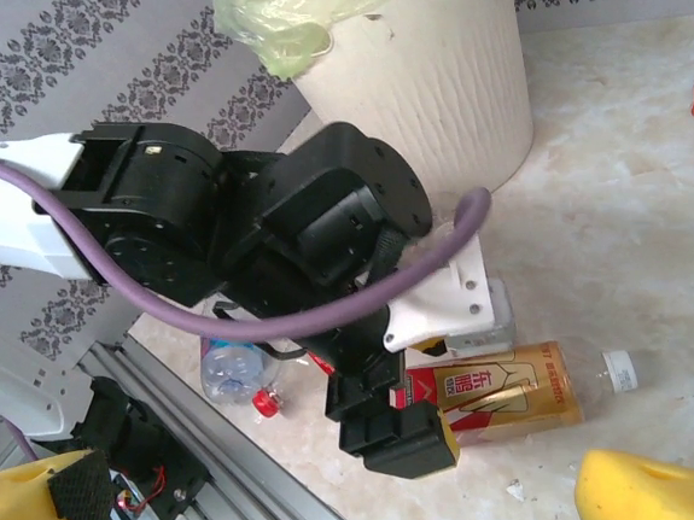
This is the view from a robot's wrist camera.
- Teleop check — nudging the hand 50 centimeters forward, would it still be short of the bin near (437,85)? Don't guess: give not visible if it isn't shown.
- nope
